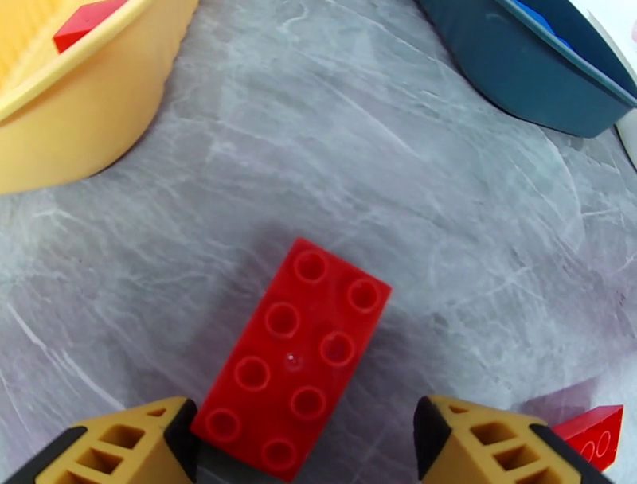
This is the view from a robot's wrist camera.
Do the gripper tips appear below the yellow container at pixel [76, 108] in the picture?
yes
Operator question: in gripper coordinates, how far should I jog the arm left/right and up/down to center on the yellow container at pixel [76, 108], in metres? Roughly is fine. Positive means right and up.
-0.07, 0.09
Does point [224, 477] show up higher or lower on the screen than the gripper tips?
lower
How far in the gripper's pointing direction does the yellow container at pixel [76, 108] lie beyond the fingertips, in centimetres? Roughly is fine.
3
